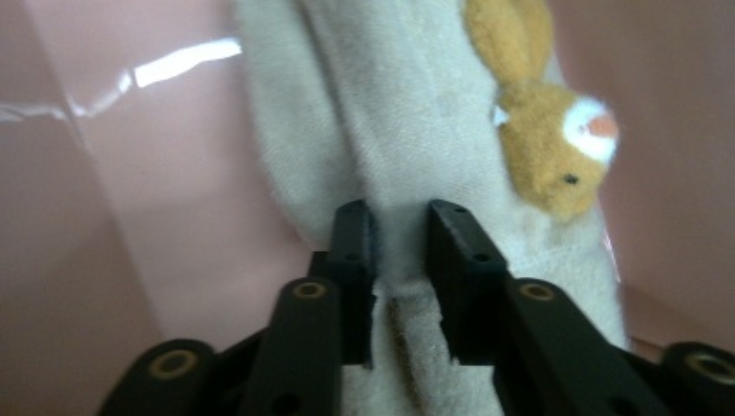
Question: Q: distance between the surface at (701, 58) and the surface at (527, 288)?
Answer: 10.0cm

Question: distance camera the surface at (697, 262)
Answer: 13.0cm

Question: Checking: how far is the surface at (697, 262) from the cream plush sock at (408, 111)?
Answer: 12.0cm

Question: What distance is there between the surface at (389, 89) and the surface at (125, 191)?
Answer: 9.3cm

